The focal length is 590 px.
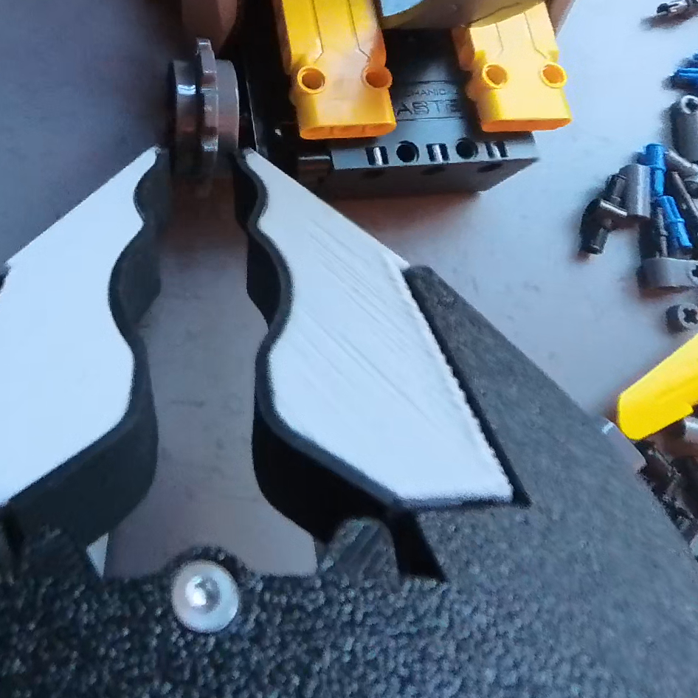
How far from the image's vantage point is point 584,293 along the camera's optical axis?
189mm

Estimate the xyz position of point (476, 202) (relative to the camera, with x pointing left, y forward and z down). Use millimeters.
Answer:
(-36, 182, -45)

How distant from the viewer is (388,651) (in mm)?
57

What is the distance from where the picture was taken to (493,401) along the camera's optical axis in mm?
84

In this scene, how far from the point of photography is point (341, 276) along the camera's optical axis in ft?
0.320

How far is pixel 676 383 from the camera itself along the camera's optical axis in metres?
0.185

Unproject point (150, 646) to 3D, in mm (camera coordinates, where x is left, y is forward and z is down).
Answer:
(17, 52, 23)

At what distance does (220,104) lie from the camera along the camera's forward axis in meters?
0.126

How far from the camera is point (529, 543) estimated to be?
7.1 centimetres

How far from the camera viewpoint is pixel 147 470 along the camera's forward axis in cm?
7.6

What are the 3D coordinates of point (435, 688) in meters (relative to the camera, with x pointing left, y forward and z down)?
(-0.005, 0.056, 0.025)

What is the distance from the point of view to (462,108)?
15.3 cm
